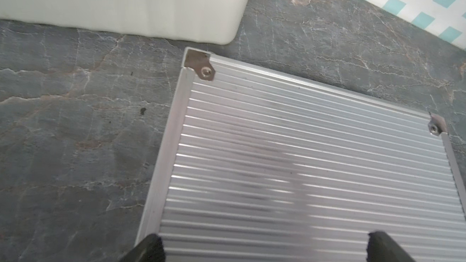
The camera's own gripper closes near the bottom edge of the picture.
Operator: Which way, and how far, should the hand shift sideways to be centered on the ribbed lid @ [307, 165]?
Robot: right by 2.7 centimeters
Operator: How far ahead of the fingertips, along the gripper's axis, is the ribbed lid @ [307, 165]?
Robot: 5.6 centimeters
